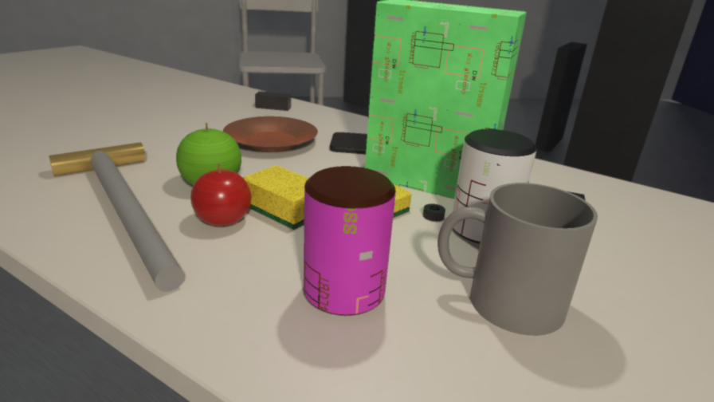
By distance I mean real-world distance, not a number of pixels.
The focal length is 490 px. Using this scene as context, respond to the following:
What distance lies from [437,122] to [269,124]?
329 millimetres

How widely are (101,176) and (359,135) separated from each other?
390 mm

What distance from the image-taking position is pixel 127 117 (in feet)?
2.766

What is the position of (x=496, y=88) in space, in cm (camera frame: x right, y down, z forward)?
(15.8, -12.8, 55.5)

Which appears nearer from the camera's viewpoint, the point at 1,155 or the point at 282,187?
the point at 282,187

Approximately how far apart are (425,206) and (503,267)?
7.84 inches

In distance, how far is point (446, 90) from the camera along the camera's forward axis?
580 millimetres

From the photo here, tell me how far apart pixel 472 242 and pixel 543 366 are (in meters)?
0.181

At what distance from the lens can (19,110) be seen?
844 mm

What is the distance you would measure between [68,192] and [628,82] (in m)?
2.205

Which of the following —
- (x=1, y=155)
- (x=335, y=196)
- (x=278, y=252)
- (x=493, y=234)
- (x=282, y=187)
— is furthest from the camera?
(x=1, y=155)

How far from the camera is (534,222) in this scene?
1.469 ft

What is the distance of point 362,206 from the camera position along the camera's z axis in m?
0.365

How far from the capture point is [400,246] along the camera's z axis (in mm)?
519

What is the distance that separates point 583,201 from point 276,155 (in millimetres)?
449

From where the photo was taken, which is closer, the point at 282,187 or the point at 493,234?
the point at 493,234

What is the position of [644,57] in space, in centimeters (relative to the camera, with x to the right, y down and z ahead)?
(120.0, -60.1, 204.3)

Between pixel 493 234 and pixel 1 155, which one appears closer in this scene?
pixel 493 234

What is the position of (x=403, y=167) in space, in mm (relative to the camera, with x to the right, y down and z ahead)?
(61, -45, 643)

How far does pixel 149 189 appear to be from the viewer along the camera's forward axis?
1.984 ft

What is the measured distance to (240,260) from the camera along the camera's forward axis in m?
0.479

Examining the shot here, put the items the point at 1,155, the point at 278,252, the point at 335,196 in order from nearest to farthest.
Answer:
1. the point at 335,196
2. the point at 278,252
3. the point at 1,155

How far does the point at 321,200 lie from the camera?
36.9 centimetres
